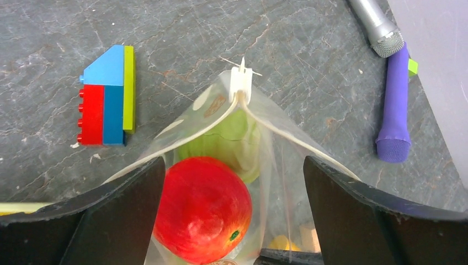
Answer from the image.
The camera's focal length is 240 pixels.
purple stick position in the image ... (394, 110)
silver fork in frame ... 0
